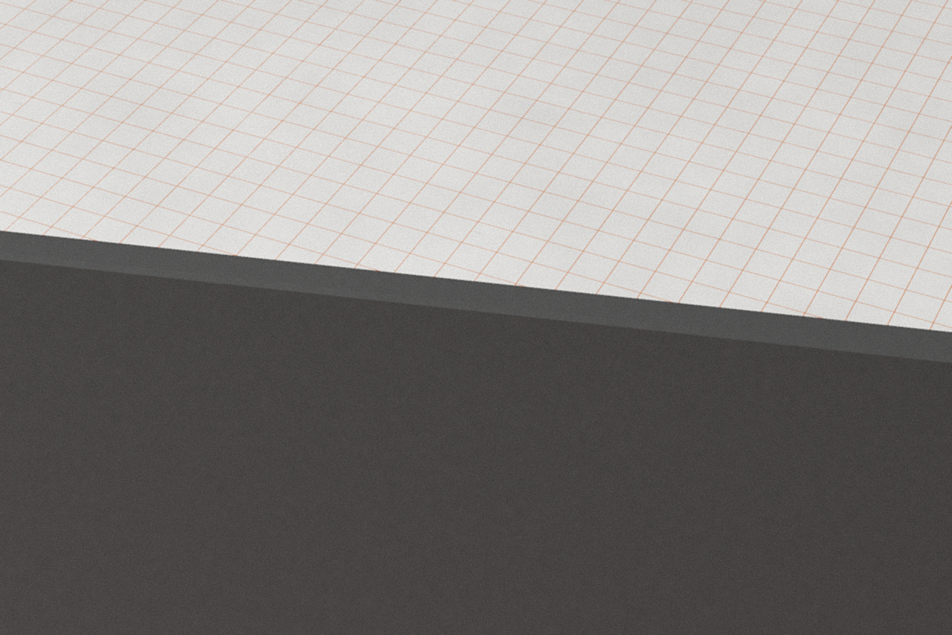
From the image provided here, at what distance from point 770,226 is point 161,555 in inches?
14.95

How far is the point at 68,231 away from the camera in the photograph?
2.635ft

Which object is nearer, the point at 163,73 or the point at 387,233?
the point at 387,233

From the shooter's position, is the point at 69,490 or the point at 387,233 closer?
the point at 69,490

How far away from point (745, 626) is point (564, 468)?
0.058 m

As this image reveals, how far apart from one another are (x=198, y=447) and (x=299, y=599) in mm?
51

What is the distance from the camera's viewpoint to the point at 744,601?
1.502ft

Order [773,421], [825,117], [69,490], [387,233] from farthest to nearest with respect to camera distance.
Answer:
[825,117]
[387,233]
[69,490]
[773,421]

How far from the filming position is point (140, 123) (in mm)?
859

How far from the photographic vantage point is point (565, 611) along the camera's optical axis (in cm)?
47.1

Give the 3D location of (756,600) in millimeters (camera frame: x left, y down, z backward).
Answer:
(-58, 59, -457)

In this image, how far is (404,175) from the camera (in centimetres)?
83.1

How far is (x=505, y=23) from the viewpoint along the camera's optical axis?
36.17 inches

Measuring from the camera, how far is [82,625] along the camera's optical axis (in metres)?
0.506

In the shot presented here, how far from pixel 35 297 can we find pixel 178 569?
0.083m

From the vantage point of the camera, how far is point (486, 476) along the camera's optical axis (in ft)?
1.456

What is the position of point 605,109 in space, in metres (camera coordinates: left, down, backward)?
(-0.051, -0.082, -0.867)

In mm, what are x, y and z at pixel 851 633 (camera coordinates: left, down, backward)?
(-79, 66, -459)

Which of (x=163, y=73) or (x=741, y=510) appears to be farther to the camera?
(x=163, y=73)

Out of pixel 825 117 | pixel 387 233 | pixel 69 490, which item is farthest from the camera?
pixel 825 117

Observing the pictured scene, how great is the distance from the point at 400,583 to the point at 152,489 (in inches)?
2.24

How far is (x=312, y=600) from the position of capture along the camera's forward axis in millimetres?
484

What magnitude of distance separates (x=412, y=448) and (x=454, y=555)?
0.109 feet
